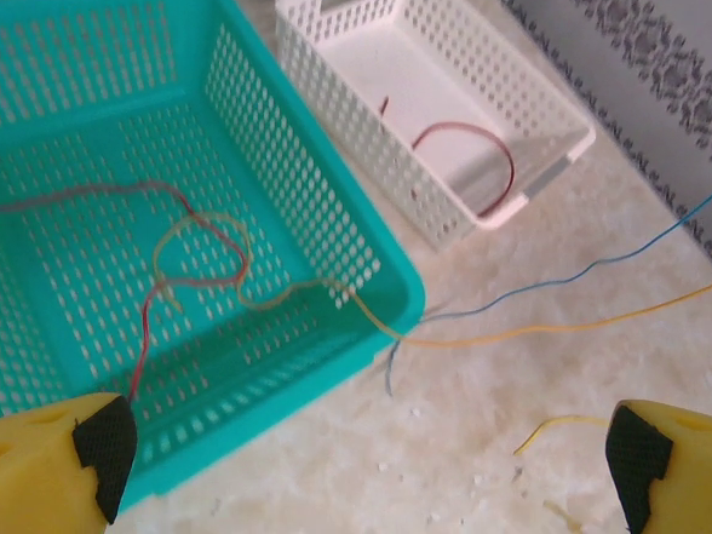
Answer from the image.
lateral and vertical TCP move to the white basket seen at column 350, row 86: 0.7 inches to the left, 0.6 inches up
remaining end effector advance to the teal basket seen at column 290, row 135: 12.2 inches
the teal basket seen at column 290, row 135 offset from gripper (L/R): 2.5 inches to the left
approach-axis distance from fingertips to the white basket seen at column 350, row 86: 14.7 inches
